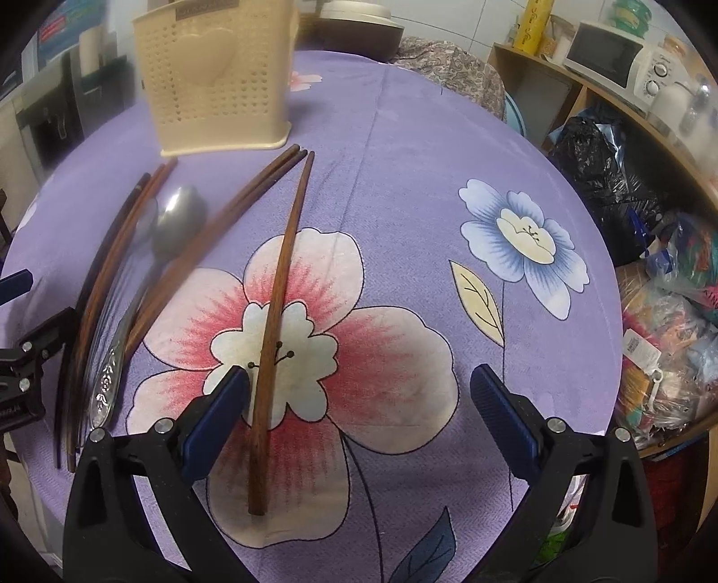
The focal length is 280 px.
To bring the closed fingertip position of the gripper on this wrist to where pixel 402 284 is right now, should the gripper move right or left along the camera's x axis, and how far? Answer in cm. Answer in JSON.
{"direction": "right", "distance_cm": 2.3}

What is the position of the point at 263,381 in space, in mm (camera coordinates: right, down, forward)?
(-43, 41, 113)

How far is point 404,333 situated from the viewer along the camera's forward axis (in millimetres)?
137

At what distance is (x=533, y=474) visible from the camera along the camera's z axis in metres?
0.054

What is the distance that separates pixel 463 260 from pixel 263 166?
16.9cm

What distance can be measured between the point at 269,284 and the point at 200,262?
47mm

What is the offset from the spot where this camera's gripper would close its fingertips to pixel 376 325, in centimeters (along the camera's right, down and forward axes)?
(0.7, -1.8, 0.9)

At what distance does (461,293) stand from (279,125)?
0.662ft

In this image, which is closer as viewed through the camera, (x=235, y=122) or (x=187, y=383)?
(x=187, y=383)

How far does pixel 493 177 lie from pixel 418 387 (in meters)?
0.229

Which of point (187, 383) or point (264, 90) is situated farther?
point (264, 90)

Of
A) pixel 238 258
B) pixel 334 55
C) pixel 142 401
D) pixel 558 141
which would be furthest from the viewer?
pixel 558 141

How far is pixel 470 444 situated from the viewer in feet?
0.357

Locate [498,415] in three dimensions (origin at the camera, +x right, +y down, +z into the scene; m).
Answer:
(0.050, 0.045, 0.083)

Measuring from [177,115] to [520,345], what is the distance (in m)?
0.318

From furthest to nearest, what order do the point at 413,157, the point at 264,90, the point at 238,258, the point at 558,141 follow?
the point at 558,141
the point at 413,157
the point at 264,90
the point at 238,258

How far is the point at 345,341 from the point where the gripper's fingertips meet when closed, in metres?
0.014

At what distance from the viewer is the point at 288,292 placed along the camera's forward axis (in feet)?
0.462

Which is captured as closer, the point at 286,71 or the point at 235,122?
the point at 286,71

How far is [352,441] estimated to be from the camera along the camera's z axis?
105 mm

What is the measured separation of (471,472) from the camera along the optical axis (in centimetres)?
10.1

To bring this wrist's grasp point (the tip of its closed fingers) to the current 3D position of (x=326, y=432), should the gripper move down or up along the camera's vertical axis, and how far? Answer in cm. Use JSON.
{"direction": "down", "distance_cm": 2.5}

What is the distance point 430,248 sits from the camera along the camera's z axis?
17.3 centimetres

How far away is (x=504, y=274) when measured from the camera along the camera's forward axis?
6.76 inches

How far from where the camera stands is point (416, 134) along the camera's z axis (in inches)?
10.49

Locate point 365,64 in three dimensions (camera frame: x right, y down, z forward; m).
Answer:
(0.011, -0.461, 0.428)

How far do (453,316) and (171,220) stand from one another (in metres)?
0.176
